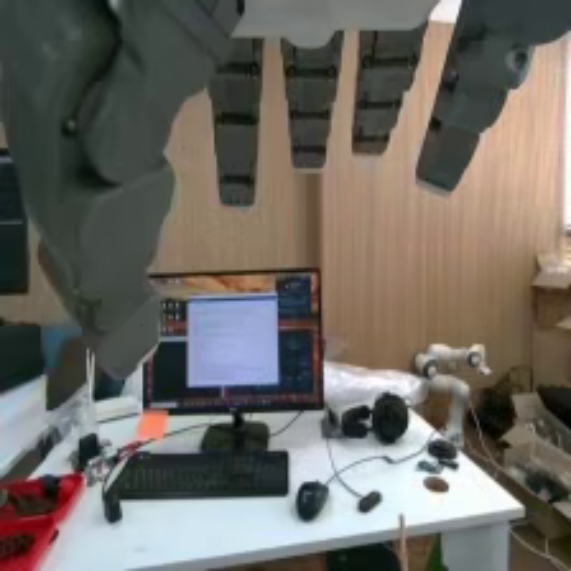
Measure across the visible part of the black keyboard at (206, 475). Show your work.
Real span ≈ 41.9 cm
Edges: (121, 475), (286, 475)
Span in pixels = 286 − 121 = 165 px
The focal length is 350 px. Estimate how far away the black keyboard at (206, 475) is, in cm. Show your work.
Distance from the camera = focal length × real span ÷ span in pixels = 350 × 41.9 ÷ 165 = 88.9 cm
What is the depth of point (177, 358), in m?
1.036
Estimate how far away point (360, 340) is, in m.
2.629
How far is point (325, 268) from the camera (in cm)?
256.9
